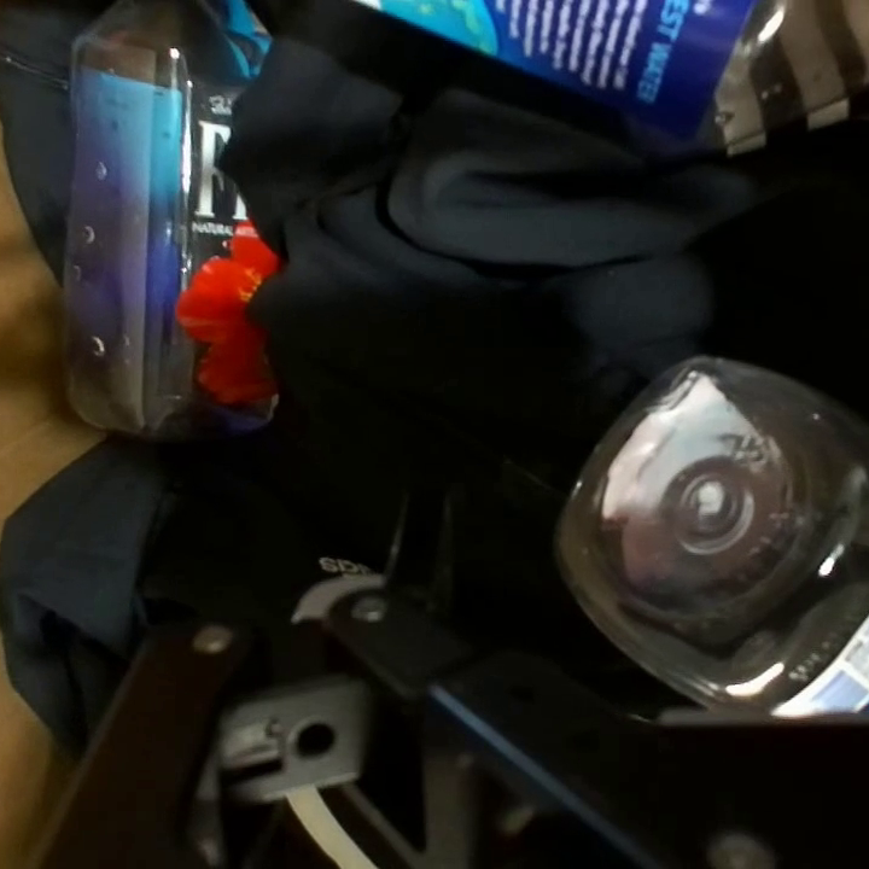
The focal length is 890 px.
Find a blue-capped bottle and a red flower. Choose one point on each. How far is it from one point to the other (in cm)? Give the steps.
Blue-capped bottle: at (170, 261), depth ≈ 28.5 cm
Red flower: at (235, 375), depth ≈ 30.0 cm
Offset across the image ≈ 3.9 cm
Depth offset = 30.0 - 28.5 = 1.5 cm
Distance = √(offset across the image² + depth offset²) = √(3.9² + 1.5²) = 4.2 cm
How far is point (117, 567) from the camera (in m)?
0.272
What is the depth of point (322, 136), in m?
0.250
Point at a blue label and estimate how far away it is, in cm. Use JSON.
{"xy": [637, 52], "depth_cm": 17.3}
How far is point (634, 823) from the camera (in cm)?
7.2
